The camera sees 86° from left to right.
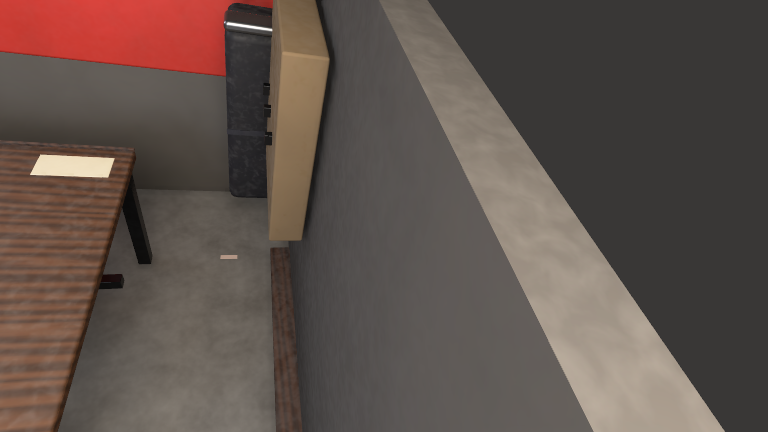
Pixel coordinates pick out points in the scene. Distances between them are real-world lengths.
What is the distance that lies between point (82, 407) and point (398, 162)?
2017 mm

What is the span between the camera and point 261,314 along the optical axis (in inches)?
93.38

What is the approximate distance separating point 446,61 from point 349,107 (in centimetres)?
43.6

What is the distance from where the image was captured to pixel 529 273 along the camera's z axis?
427 mm

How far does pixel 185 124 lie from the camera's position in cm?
249.7

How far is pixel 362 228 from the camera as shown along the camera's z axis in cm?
98.5

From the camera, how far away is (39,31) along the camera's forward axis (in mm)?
1970

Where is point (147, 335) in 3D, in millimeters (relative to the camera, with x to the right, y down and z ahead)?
(-1229, 621, 2140)

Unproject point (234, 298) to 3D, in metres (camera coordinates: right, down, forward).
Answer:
(-0.871, 0.481, 2.400)

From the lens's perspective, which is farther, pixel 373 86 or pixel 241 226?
pixel 241 226

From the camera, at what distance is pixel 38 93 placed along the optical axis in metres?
2.19

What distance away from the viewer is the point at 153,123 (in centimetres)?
245.0

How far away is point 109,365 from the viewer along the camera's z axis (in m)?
2.00

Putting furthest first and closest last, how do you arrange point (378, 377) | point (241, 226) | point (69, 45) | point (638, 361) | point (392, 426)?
point (241, 226)
point (69, 45)
point (378, 377)
point (392, 426)
point (638, 361)

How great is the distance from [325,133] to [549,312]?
1206 millimetres

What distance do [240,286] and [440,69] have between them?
2103 mm

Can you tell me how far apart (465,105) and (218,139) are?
2323 mm

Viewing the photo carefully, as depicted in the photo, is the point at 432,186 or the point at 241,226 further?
the point at 241,226

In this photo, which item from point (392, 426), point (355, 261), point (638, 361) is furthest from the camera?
point (355, 261)

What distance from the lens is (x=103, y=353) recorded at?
2031mm

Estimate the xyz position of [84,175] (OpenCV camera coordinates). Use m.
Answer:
(-1.286, -0.174, 1.768)

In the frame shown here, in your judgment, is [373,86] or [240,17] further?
[240,17]

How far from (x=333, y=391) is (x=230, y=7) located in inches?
70.05
